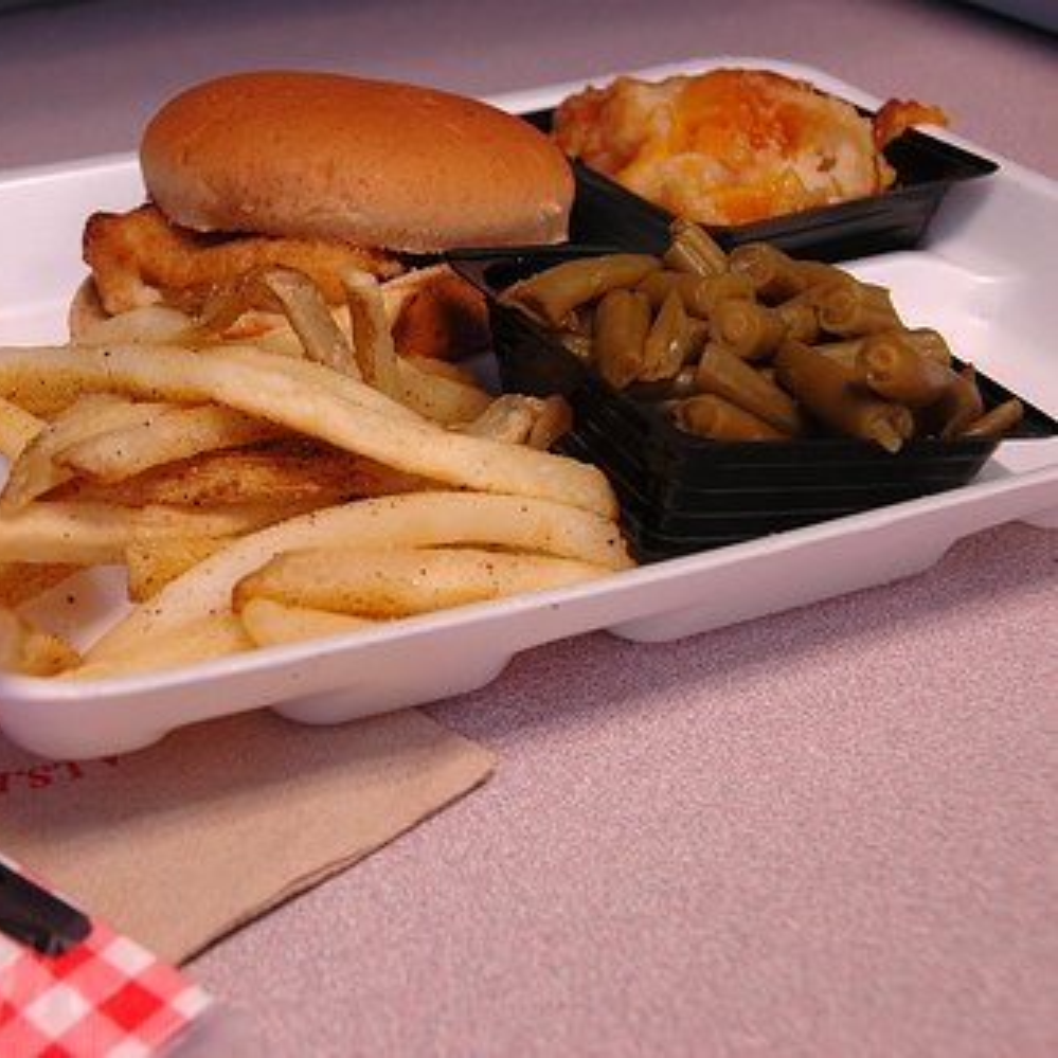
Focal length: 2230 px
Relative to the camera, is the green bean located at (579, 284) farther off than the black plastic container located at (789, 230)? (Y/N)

N

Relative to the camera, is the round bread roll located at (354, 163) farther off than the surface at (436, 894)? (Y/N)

Y

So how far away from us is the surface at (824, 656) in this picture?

42.2 cm

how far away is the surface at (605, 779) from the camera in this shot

39.3 cm

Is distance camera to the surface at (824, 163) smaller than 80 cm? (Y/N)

Y

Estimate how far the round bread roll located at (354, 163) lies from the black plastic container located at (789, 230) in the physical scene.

10.7 cm

